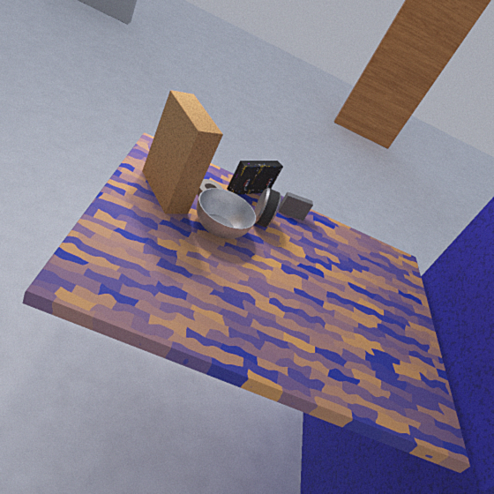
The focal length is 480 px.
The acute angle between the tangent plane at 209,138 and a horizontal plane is 89 deg.
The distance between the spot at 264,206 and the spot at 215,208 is 106 mm.
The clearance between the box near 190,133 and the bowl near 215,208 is 6 mm.
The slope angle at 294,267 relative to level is 0 deg.
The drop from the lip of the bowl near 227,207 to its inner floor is 51 mm.
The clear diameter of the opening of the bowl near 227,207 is 123 mm.
